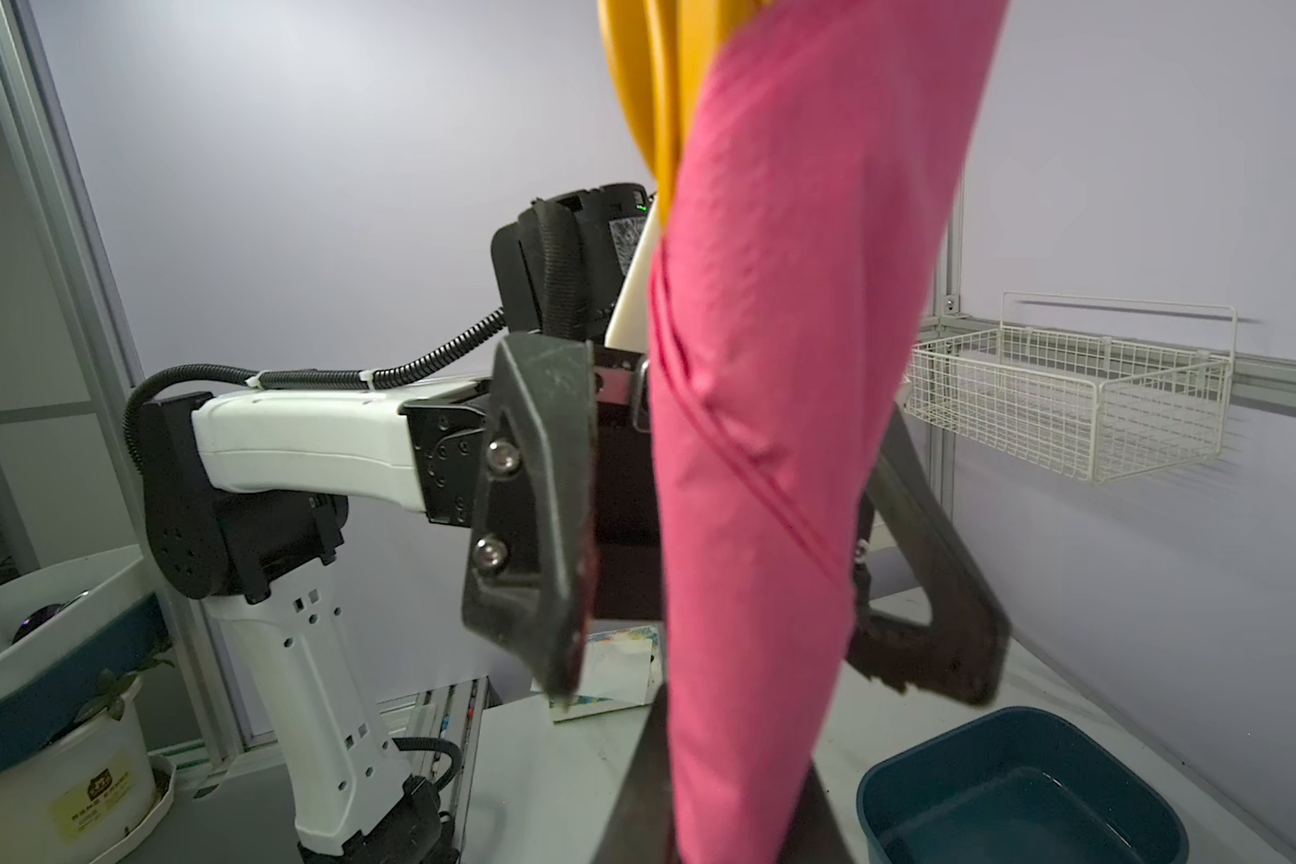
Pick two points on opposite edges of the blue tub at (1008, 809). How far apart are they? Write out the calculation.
True span ≈ 25.5 cm
Opposite edges: (857, 801), (1165, 801)
Span in the image = 1165 - 857 = 308 px
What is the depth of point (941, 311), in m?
0.83
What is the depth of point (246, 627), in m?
0.36
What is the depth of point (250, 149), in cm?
58.3
